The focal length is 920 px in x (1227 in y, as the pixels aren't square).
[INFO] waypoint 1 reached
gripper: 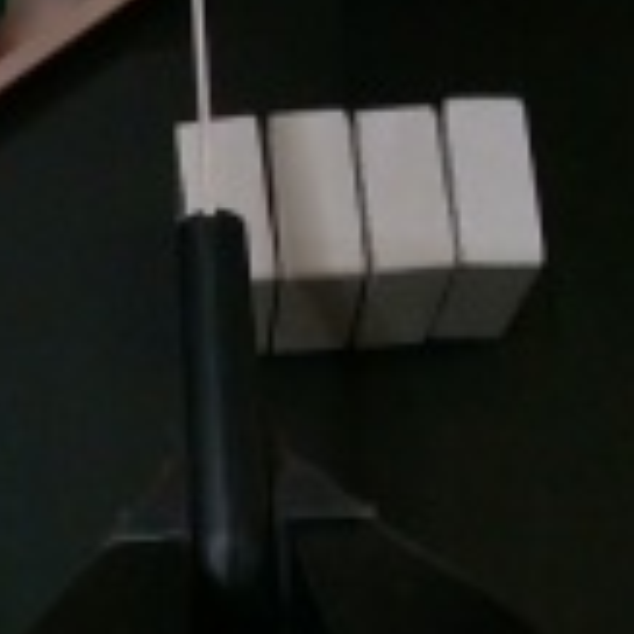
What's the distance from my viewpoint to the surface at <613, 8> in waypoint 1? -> 330 mm
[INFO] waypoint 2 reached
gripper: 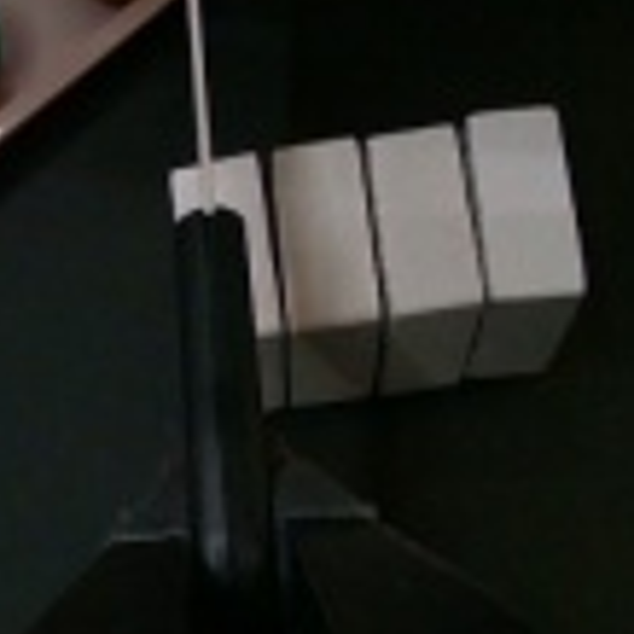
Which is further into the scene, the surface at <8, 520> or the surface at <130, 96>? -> the surface at <130, 96>
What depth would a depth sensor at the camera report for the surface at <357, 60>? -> 299 mm
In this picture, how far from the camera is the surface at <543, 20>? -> 305 mm
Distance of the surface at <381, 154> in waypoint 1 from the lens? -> 260 mm
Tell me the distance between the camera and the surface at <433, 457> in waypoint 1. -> 274 mm
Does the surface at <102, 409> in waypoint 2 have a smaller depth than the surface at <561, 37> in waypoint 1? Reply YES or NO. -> YES
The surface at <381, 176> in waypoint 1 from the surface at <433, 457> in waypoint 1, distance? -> 64 mm
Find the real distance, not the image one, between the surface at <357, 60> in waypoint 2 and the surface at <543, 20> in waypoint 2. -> 60 mm
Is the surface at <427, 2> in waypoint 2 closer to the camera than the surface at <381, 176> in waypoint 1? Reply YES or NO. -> NO
